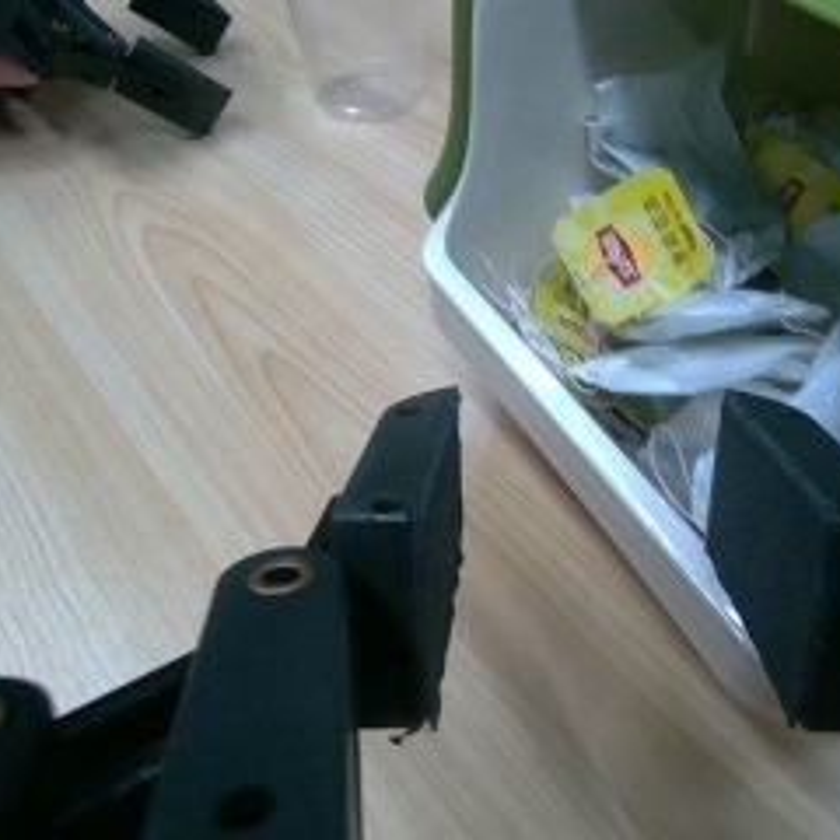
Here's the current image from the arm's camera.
Teleop here, how wide is the yellow tag at (x=635, y=253) so I can set the jaws? Measure in cm. Round it. Leave out the unit.
=> 3
